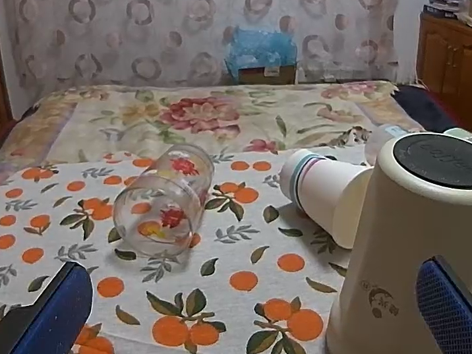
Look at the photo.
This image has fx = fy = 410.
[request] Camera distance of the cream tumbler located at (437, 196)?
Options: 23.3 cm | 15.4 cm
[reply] 15.4 cm
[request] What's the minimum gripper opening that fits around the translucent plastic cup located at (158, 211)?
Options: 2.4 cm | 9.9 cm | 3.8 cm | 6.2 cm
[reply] 6.2 cm
